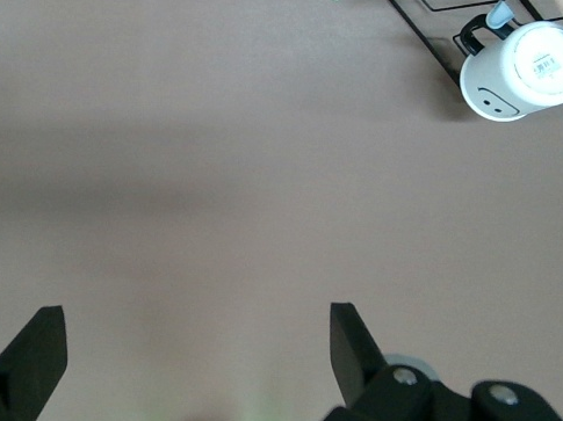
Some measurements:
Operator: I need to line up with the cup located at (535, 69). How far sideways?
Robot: 31.8 cm to the right, approximately.
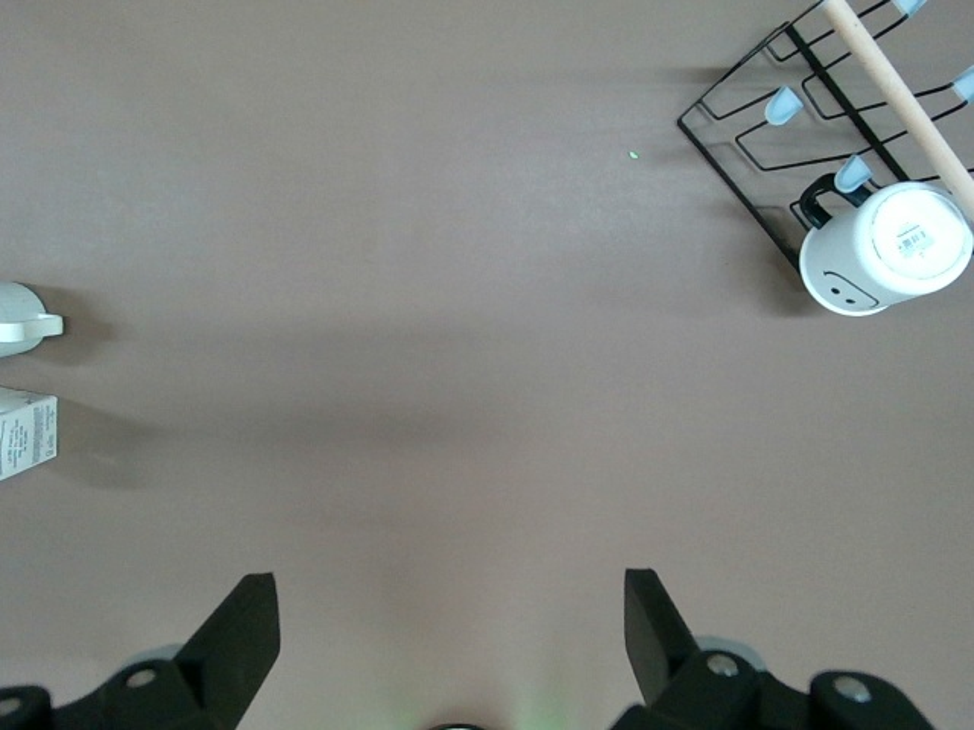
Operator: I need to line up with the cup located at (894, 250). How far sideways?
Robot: 31.5 cm to the right, approximately.
